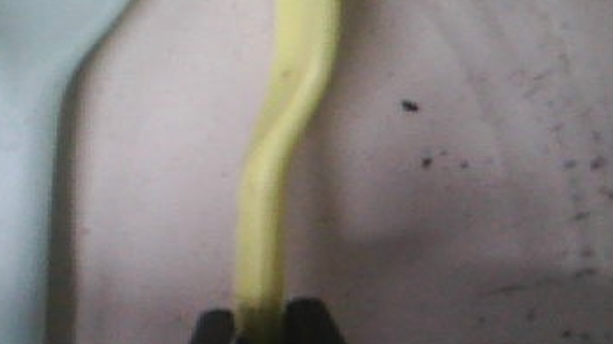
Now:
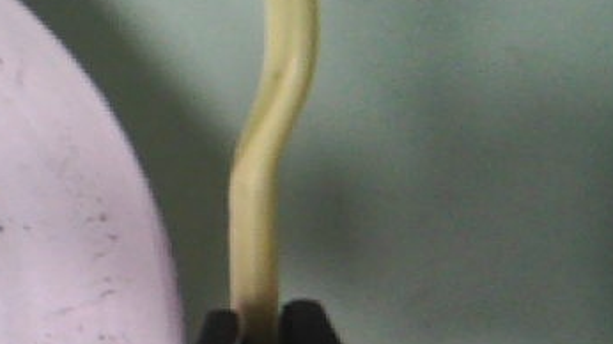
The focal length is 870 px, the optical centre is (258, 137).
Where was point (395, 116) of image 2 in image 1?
out of view
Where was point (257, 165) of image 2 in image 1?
moved
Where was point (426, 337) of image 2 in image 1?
out of view
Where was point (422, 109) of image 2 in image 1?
out of view
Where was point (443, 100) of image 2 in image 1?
out of view
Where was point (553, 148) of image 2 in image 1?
out of view
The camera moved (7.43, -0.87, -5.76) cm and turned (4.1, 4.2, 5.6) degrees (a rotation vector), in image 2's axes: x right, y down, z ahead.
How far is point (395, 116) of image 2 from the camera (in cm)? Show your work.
Same point in image 1: out of view, so can't triangulate
Depth by eye ≈ 19.6 cm
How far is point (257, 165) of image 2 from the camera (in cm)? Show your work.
Same point in image 1: it moved, so can't triangulate
Depth by eye ≈ 13.3 cm
